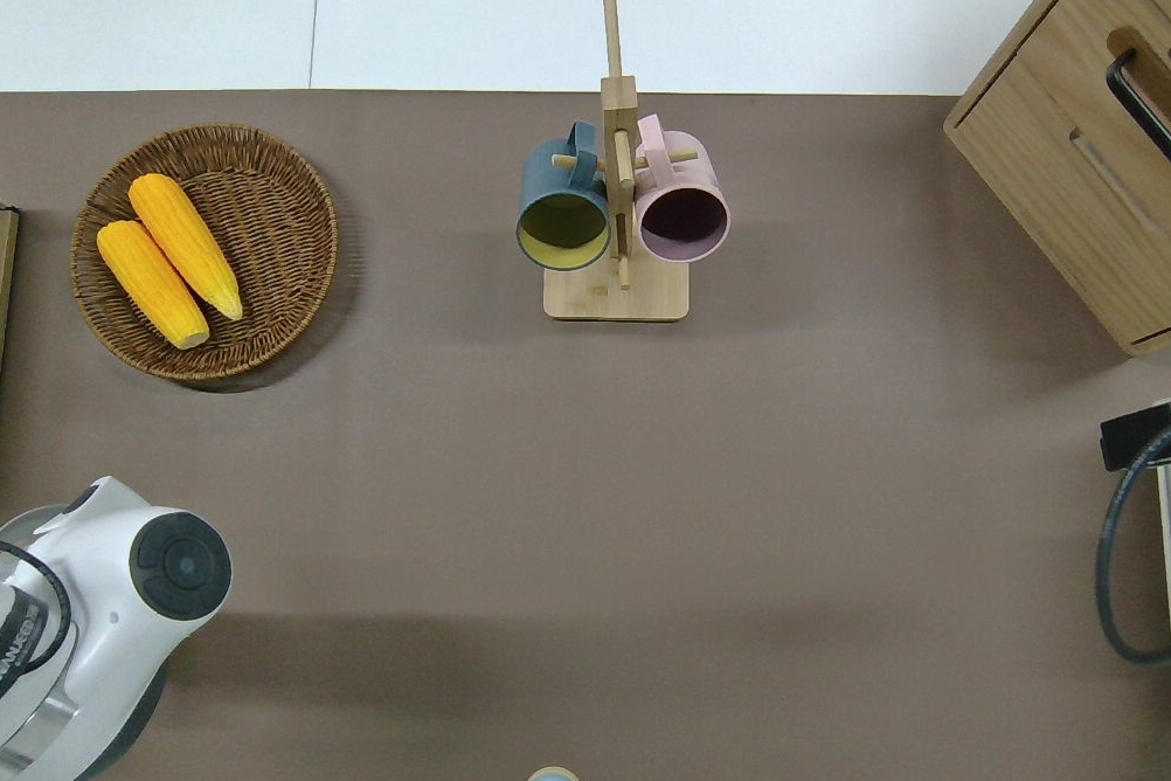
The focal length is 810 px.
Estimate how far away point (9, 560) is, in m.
0.546
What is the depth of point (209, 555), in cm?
52.0
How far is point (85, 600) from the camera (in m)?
0.486
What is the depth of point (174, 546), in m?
0.501
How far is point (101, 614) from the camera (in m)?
0.477
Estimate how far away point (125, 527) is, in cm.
49.7
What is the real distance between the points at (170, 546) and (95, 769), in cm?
13.3
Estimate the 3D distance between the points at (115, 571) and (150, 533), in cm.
2.7
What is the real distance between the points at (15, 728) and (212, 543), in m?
0.135
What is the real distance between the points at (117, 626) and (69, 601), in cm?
4.8
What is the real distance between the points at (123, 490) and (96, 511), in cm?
3.0
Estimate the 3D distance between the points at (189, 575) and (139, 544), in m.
0.035
